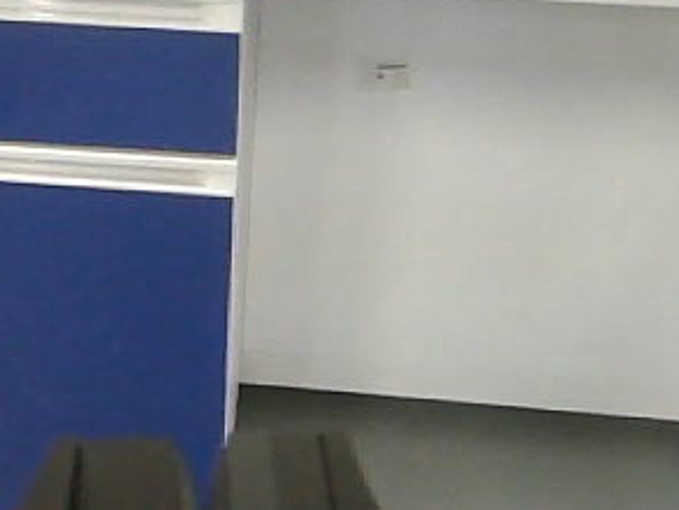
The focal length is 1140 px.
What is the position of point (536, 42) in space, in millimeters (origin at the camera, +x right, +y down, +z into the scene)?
(203, -222, 1230)

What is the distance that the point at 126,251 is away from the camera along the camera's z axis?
39.01 inches

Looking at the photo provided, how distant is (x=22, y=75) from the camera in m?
0.903

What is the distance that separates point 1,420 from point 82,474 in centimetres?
104.9

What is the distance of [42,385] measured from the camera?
3.514 feet

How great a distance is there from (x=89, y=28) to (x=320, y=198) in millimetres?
499

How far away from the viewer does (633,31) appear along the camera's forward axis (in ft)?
4.018

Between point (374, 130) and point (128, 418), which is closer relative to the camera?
point (128, 418)

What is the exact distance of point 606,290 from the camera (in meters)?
1.397

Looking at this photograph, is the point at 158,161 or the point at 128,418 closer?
the point at 158,161

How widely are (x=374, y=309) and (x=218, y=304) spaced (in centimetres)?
42.7

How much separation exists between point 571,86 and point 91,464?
1199mm

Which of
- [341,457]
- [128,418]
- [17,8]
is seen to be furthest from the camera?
[128,418]

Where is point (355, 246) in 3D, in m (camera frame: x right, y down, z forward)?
(0.019, -0.010, 1.371)

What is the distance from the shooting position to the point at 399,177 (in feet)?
4.325

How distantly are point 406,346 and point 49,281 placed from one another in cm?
56.4

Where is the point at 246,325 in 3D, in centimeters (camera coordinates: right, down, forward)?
(-11.6, 8.9, 143.8)

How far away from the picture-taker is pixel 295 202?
4.398ft

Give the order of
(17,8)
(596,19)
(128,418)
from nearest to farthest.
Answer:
(17,8) → (128,418) → (596,19)

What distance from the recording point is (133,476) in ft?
0.342

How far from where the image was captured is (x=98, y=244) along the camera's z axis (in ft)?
3.238

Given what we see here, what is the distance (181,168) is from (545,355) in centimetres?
65.8

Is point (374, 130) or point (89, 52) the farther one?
point (374, 130)
